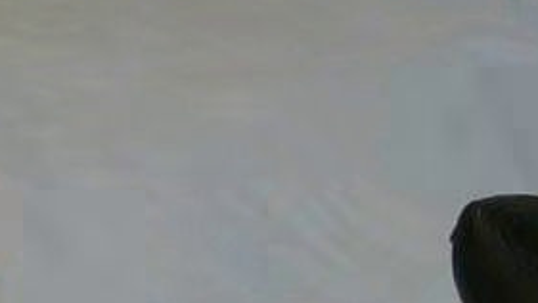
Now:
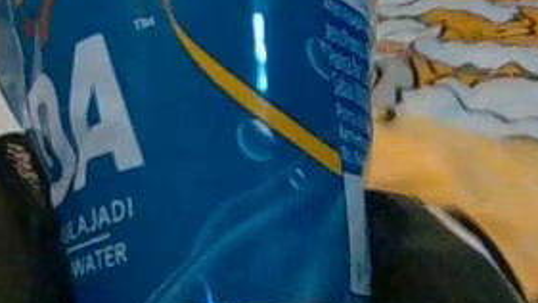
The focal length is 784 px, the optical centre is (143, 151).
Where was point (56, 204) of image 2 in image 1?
moved
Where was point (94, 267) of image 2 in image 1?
moved
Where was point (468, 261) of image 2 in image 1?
on the gripper
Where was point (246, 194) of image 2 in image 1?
out of view
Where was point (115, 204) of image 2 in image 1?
out of view
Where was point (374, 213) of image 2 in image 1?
on the gripper
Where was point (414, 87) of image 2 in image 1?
out of view
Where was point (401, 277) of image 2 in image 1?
on the gripper
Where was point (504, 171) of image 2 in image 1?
out of view
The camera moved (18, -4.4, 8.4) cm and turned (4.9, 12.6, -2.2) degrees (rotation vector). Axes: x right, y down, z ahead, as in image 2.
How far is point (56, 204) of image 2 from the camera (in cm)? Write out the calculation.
Same point in image 1: it moved, so can't triangulate
Depth: about 8.5 cm
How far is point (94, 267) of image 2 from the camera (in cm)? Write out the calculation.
Same point in image 1: it moved, so can't triangulate
Depth: about 7.9 cm
